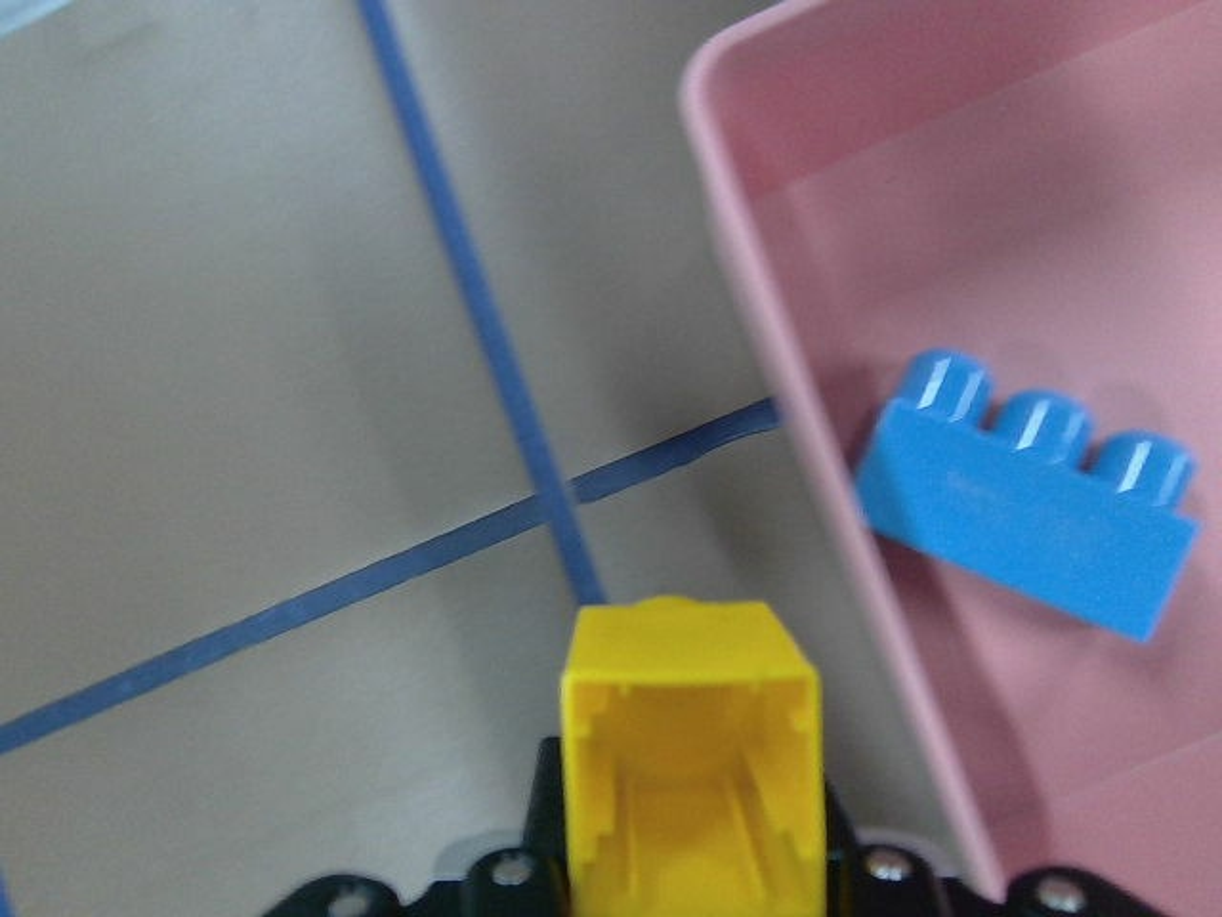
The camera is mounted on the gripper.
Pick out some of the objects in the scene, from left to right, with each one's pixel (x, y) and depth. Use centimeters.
- blue toy block: [1012, 501], 25.8 cm
- pink plastic bin: [1033, 188], 29.0 cm

